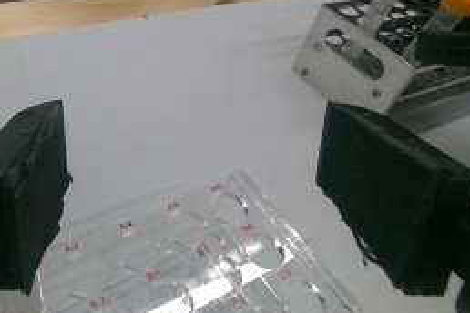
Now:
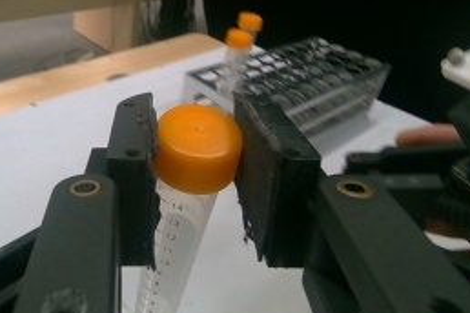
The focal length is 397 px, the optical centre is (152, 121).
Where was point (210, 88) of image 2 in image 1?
[350, 23]
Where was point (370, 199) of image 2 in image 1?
on the gripper
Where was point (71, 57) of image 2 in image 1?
out of view
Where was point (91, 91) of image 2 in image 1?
[203, 13]
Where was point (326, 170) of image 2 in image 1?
[457, 135]
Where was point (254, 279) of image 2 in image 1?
hidden
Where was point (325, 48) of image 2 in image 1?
out of view
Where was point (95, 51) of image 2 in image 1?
out of view
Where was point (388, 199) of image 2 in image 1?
on the gripper
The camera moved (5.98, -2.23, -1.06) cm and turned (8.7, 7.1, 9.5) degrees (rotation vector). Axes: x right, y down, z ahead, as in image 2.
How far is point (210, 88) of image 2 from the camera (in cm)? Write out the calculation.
Same point in image 1: (350, 23)
Lens distortion: small
Without the rotation = (350, 23) rotated by (-8.7, -7.1, -9.5) degrees = (275, 63)
Disparity in x = 275 − 210 = 65 px
Pixels from centre = 275 − 152 = 123 px
Depth = (focal length × move right − pixels from centre × move ahead) ÷ disparity = (397 × 5.98 − 123 × (-1.06)) ÷ 65 = (2374.06 − (-130.38)) ÷ 65 = 2504.44 ÷ 65 = 38.5 cm
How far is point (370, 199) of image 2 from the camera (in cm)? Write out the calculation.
Same point in image 1: it moves with the camera, so can't triangulate
Estimated depth ≈ 6.8 cm
